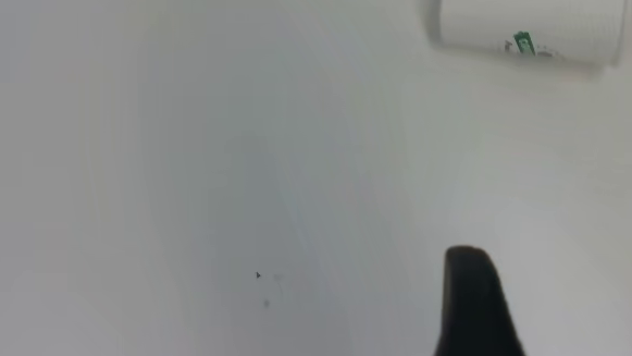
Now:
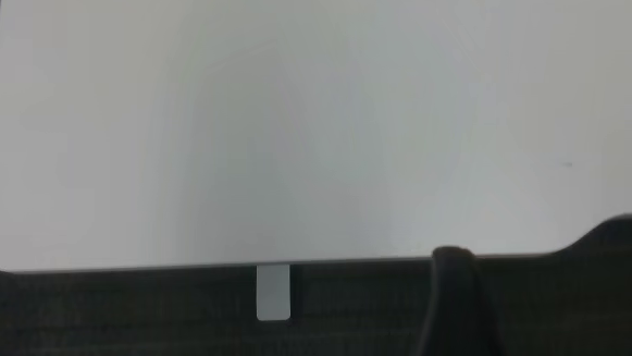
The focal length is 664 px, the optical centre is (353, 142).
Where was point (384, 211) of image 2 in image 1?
out of view
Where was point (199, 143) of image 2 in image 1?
out of view
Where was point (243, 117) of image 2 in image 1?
out of view
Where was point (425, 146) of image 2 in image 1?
out of view
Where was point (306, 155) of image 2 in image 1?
out of view
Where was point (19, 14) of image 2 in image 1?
out of view
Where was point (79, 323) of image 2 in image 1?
out of view
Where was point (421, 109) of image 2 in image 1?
out of view
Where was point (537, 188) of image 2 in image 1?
out of view
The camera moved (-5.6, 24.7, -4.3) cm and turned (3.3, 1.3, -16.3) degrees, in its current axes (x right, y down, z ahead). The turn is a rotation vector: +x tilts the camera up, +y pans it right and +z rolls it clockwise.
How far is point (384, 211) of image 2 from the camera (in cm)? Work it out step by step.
Same point in image 1: out of view, so can't triangulate
Depth by eye ≈ 47.4 cm
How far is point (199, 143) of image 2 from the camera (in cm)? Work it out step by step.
Same point in image 1: out of view, so can't triangulate
Depth by eye ≈ 49.1 cm
